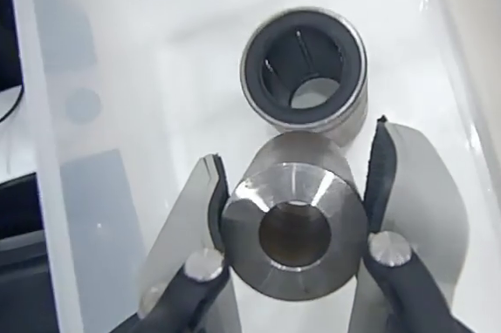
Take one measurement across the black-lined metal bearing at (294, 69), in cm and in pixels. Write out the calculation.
Physical size ≈ 5.1 cm
Endpoints: (240, 65), (367, 75)
Size in pixels = √((367 − 240)² + (75 − 65)²) = 127 px
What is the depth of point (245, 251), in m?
0.11
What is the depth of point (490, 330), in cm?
20.6
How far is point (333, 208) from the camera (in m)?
0.11
